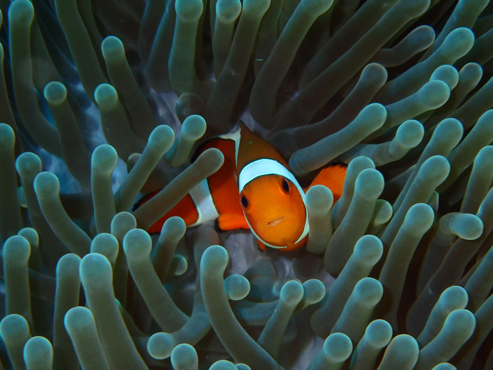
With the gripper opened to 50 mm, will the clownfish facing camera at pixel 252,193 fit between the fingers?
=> yes
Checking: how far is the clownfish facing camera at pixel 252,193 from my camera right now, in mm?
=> 164
